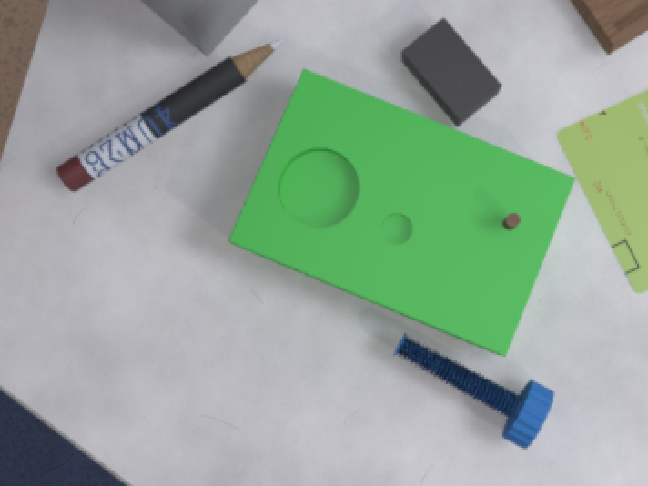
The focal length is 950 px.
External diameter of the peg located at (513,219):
6 mm
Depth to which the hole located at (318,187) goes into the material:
7 mm
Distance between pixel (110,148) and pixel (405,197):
140 mm
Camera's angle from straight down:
7 deg
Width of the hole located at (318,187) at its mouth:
36 mm
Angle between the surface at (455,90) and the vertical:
90 deg
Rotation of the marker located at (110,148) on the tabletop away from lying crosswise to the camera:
33 deg
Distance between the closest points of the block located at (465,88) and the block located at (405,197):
9 mm
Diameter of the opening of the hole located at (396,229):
14 mm
